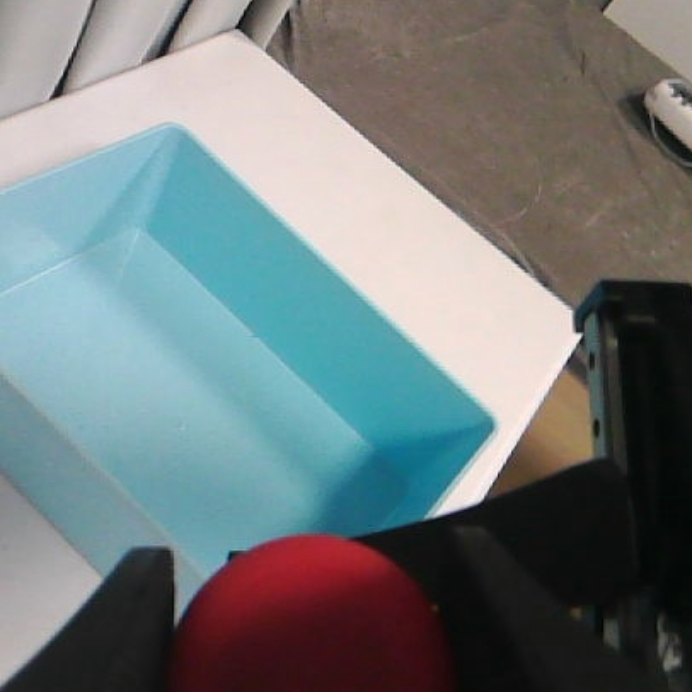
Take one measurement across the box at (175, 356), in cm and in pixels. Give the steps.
Physical span ≈ 25.5 cm
Edges: (36, 506), (292, 232)
Apparent span = sqrt((292 - 36)^2 + (506 - 232)^2) = 375 px
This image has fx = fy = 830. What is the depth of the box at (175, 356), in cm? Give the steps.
Distance from the camera = focal length * physical span / apparent span = 830 * 25.5 / 375 = 56.4 cm
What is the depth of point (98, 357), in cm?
60.2
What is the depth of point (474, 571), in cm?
10.3
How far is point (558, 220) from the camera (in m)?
1.04
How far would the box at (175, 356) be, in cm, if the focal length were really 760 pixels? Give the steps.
Distance from the camera = focal length * physical span / apparent span = 760 * 25.5 / 375 = 51.7 cm
